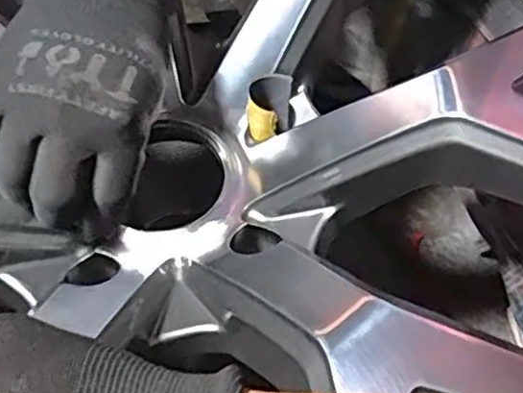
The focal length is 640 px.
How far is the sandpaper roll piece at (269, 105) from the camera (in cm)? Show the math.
Edge pixels: (269, 75), (269, 139)
True size ≈ 3.9 cm
Size in the image = 139 - 75 = 64 px
Distance from the camera = focal length × true size / size in the image = 640 × 3.9 / 64 = 39.0 cm
